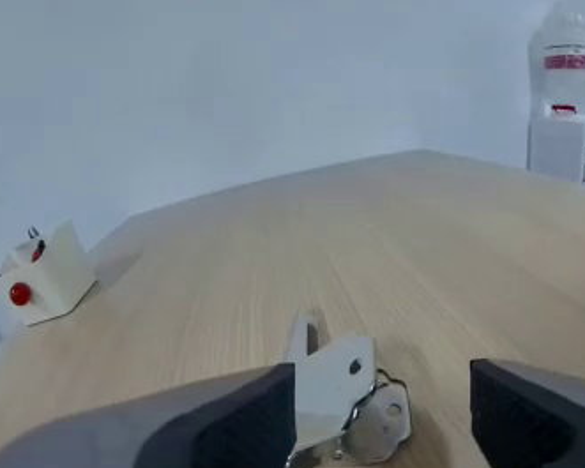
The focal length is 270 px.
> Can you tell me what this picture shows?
Two dark gripper fingers are on either side of a shiny metal piece on a wood-grain surface, with a white box with a red button to the left and a clear plastic bottle at the upper right.
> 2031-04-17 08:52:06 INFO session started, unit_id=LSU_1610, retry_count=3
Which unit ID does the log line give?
LSU_1610
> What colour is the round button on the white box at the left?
Red
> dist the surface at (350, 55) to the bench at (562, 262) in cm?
83 cm
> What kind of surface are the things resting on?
They are on a flat surface with a light wood grain.
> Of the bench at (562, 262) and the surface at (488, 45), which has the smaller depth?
the bench at (562, 262)
